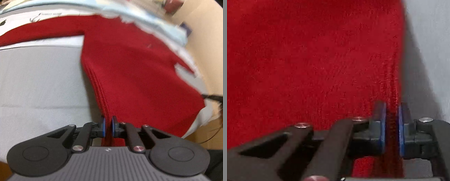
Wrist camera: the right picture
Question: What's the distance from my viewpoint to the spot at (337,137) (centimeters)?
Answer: I'd say 9.0 cm.

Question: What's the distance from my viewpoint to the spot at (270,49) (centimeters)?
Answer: I'd say 38.5 cm.

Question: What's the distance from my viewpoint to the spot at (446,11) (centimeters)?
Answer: I'd say 29.7 cm.

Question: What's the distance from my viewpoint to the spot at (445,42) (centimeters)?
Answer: I'd say 28.5 cm.

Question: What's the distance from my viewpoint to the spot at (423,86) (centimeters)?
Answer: I'd say 28.0 cm.

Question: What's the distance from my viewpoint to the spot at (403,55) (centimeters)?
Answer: I'd say 30.8 cm.

